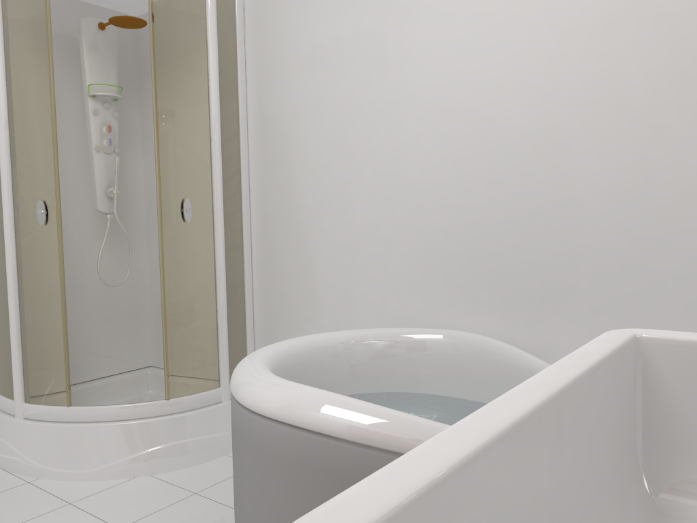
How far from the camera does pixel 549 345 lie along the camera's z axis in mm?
2103

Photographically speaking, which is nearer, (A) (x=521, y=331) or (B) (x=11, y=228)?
(A) (x=521, y=331)

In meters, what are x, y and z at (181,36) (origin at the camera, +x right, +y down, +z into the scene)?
(-0.71, -0.96, 2.58)

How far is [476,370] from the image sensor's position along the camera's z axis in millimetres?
2104

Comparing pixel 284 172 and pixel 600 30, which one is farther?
pixel 284 172

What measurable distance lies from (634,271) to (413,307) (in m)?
0.84

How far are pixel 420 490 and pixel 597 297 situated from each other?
186 centimetres

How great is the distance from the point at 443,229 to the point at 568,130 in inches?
22.6

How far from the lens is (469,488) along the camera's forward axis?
1.17 feet

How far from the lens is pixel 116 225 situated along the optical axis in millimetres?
3312

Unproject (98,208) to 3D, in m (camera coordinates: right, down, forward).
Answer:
(-1.26, -0.27, 3.03)

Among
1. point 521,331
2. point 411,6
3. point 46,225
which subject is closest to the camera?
point 521,331

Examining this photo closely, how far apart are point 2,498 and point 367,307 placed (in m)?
1.63

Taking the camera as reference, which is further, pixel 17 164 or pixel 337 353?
pixel 17 164

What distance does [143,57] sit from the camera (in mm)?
3363

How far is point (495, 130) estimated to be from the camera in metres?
2.17

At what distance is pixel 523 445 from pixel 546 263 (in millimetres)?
1761

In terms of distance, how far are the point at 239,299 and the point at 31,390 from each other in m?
0.96

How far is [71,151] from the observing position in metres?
3.10

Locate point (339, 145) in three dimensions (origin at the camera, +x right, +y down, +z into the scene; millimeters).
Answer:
(-40, -499, 2597)

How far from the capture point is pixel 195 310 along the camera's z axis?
2673 mm

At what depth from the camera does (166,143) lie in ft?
8.38

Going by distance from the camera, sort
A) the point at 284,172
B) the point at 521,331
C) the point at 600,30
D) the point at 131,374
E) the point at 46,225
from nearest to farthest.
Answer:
the point at 600,30, the point at 521,331, the point at 46,225, the point at 284,172, the point at 131,374
